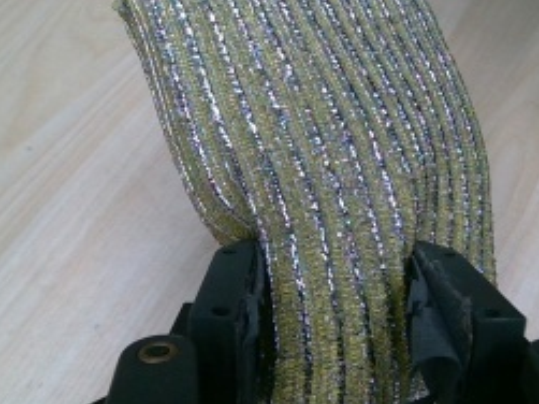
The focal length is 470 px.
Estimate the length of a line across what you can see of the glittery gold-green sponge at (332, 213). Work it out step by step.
Physical span ≈ 6.9 cm
Edge pixels: (218, 236), (487, 182)
Span in the image = sqrt((487 - 218)^2 + (236 - 182)^2) = 274 px
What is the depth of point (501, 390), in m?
0.074
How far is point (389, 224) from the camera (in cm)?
9.8
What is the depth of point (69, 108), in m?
0.196
